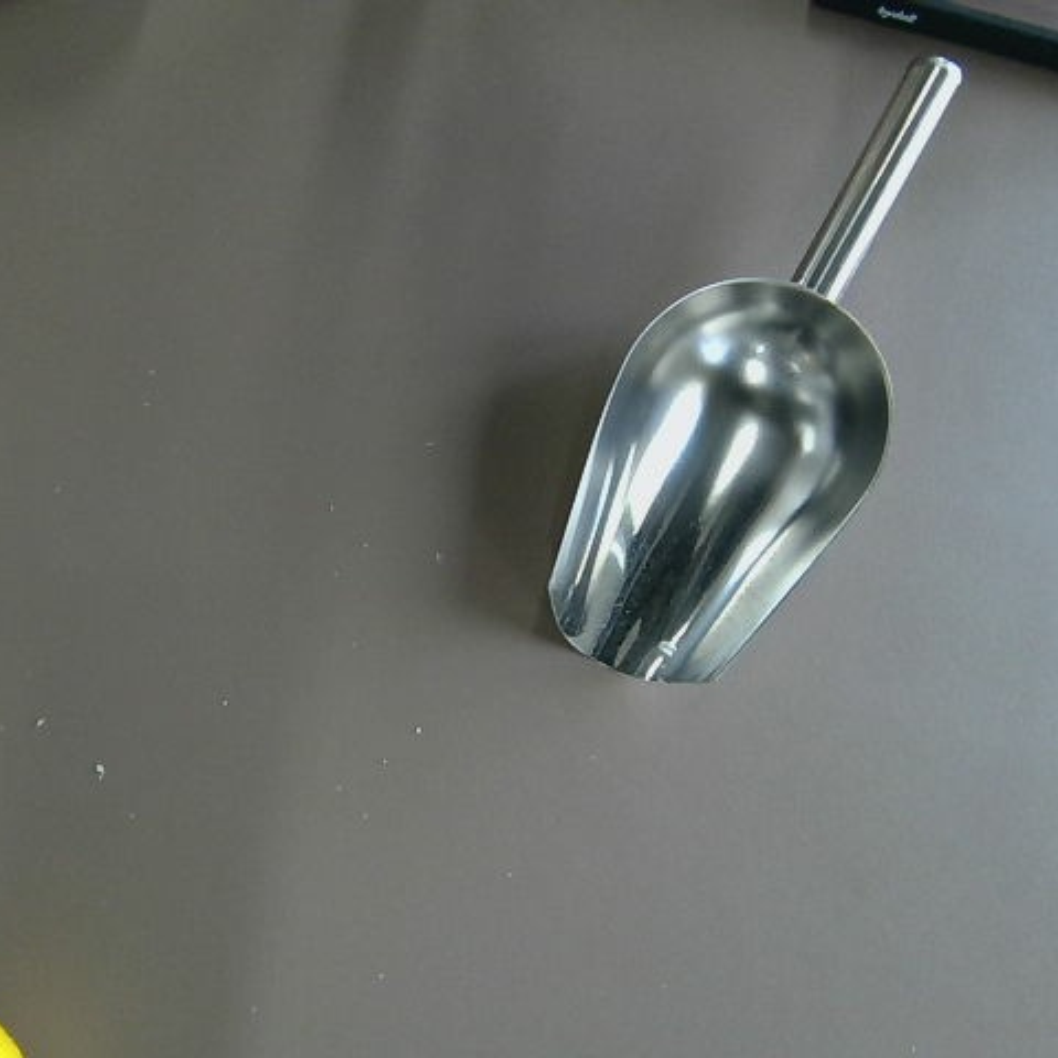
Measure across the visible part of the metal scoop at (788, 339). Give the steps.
True size ≈ 23.7 cm
Endpoints: (624, 670), (930, 57)
Size in the image = √((930 - 624)² + (670 - 57)²) = 685 px
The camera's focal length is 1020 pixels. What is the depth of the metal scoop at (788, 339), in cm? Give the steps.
Distance from the camera = focal length × true size / size in the image = 1020 × 23.7 / 685 = 35.3 cm
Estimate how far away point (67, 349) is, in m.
0.375
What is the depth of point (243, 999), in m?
0.358
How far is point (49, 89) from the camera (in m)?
0.383
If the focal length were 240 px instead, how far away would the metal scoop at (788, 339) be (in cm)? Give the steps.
Distance from the camera = focal length × true size / size in the image = 240 × 23.7 / 685 = 8.3 cm
